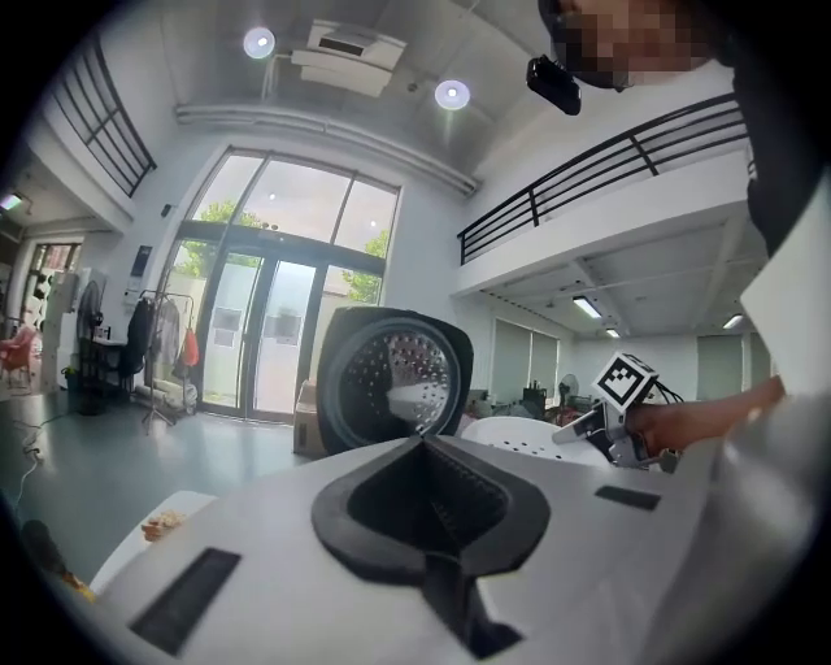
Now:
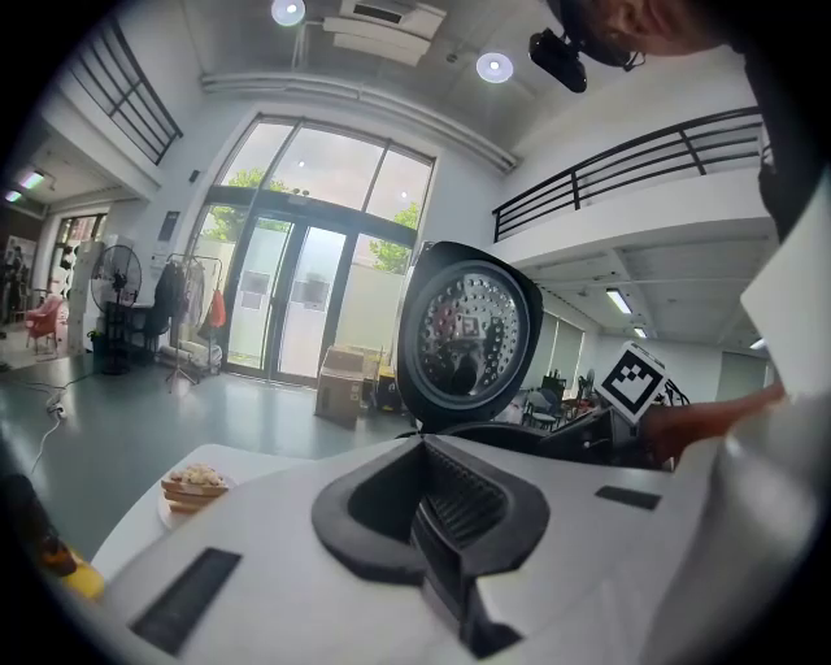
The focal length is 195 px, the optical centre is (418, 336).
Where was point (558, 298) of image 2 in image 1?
[529, 311]
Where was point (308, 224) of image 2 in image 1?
[278, 258]
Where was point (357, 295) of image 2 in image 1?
[330, 327]
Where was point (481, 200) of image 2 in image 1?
[445, 225]
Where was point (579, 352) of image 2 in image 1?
[557, 360]
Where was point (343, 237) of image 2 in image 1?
[313, 269]
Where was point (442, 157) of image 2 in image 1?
[406, 186]
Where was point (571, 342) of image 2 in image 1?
[548, 350]
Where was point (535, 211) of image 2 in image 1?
[497, 231]
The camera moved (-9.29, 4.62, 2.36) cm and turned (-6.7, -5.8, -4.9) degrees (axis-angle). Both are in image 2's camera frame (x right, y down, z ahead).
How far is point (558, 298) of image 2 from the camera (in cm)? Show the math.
Match in image 1: (529, 311)
Lens distortion: too large to triangulate
Depth by eye: about 400.0 cm
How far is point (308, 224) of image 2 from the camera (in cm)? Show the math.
Match in image 1: (278, 258)
Lens distortion: too large to triangulate
Depth by eye: about 242.2 cm
